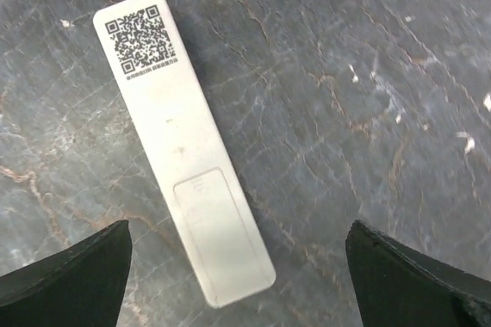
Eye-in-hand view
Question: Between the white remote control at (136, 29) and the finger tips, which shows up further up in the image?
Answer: the white remote control at (136, 29)

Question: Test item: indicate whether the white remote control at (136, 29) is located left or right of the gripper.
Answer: left

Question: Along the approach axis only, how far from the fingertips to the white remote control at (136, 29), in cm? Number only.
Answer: 8.0

